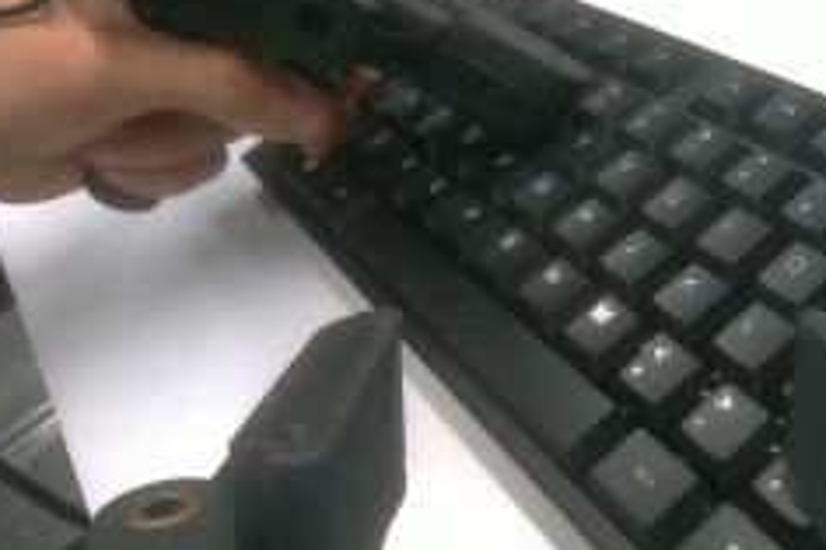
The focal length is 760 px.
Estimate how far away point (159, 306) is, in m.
0.260
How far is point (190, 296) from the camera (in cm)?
25.9
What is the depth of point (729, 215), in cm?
18.5
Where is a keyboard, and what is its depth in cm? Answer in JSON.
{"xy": [603, 264], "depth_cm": 18.7}
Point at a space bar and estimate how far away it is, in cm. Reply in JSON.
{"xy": [561, 411], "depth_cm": 16.7}
